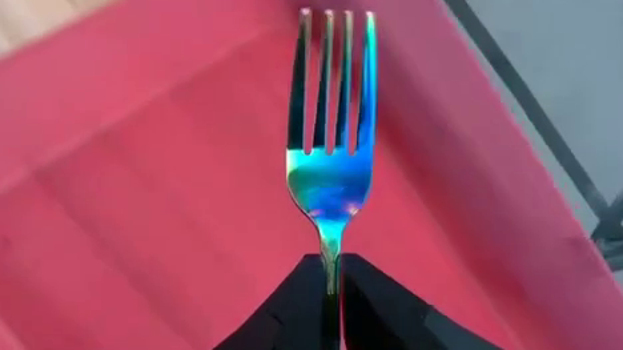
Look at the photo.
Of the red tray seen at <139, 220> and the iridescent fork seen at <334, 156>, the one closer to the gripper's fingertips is the iridescent fork.
